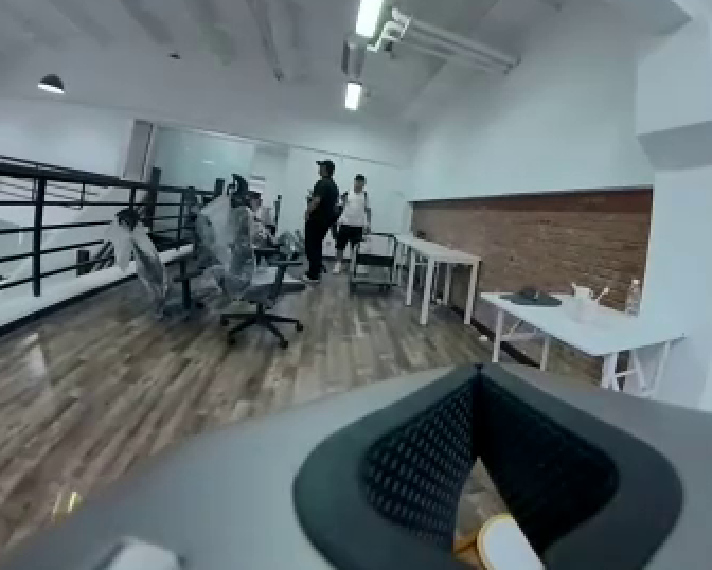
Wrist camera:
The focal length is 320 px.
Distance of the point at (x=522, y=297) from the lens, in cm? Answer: 145.1 cm.
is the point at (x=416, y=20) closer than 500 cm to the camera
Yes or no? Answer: Yes.
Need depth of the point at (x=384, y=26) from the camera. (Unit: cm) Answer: 235.7 cm.
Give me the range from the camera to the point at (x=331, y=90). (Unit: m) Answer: 5.268 m.
